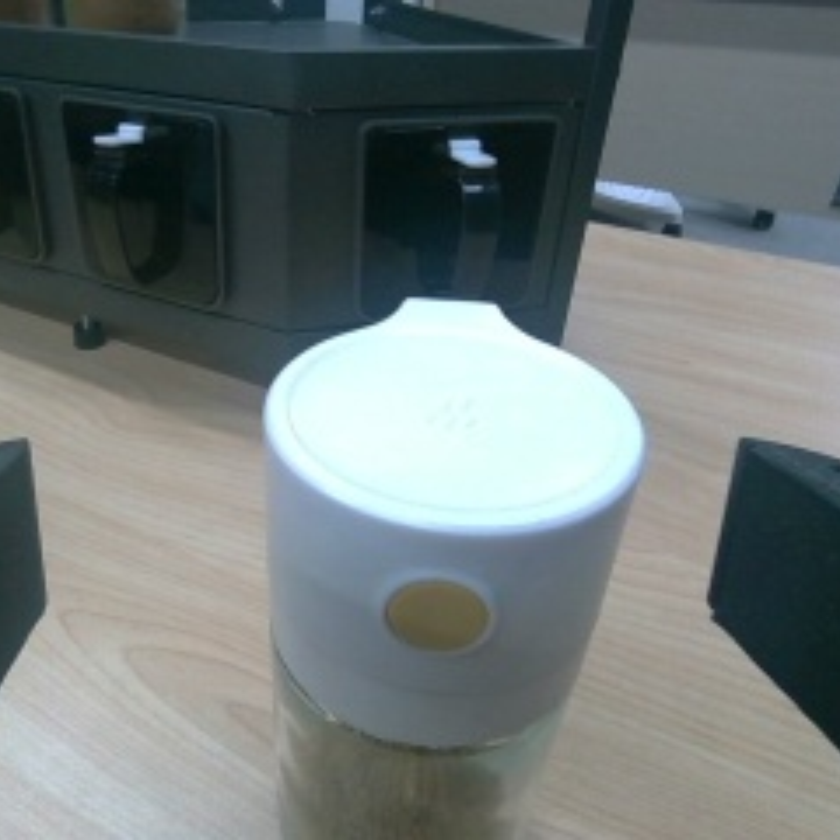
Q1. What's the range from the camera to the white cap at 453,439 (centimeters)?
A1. Around 11.3 cm.

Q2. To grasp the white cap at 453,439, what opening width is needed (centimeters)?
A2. 5.0 cm

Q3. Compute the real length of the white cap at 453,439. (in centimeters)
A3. About 7.9 cm.

